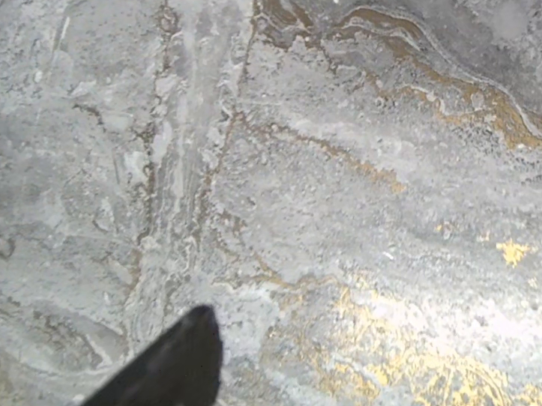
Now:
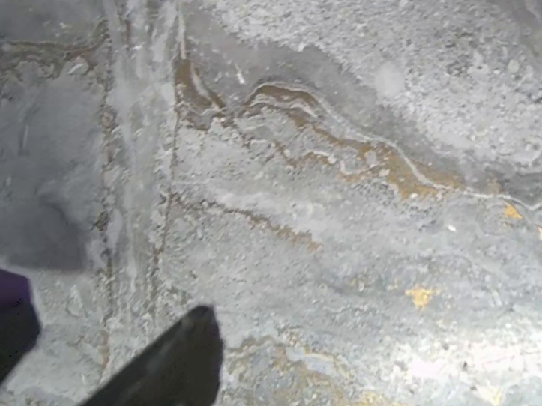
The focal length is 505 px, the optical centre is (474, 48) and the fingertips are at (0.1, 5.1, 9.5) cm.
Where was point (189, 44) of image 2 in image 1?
out of view
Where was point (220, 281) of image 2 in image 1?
[282, 211]
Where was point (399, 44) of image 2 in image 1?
out of view
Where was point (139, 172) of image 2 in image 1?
[200, 85]
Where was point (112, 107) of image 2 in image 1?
[176, 10]
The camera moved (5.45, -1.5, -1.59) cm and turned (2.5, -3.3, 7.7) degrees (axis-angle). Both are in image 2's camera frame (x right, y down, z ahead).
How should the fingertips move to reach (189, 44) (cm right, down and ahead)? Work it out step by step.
Match in image 1: out of view, so can't triangulate
Depth by eye: about 21.6 cm
Right of the camera = (x - centre x) * depth / focal length = (189 - 474) * 21.6 / 505 = -12.2 cm
Down from the camera = (y - centre y) * depth / focal length = (44 - 48) * 21.6 / 505 = -0.2 cm
From the fingertips = (right, down, depth) - fingertips = (-12.2, -0.2, 21.6) - (0.1, 5.1, 9.5) = (-12.3, -5.3, 12.1) cm
Between the fingers? no
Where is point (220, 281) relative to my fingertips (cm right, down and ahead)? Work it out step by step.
Match in image 1: (282, 211)
Lens distortion: small
Corrected for the turn = (282, 211) rotated by (-2.5, 3.3, -7.7) degrees = (337, 255)
Disparity in x = 337 - 220 = 117 px
Pixels from centre = 337 - 474 = -137 px
Depth = (focal length * move right - pixels from centre * move ahead) / disparity = (505 * 5.45 - (-137) * (-1.59)) / 117 = (2752.25 - 217.83) / 117 = 2534.42 / 117 = 21.7 cm
Right of the camera: about -11.0 cm
Down from the camera: about 9.3 cm
From the fingertips = (right, down, depth) - fingertips = (-11.0, 9.3, 21.7) - (0.1, 5.1, 9.5) = (-11.1, 4.2, 12.2) cm
Between the fingers? no
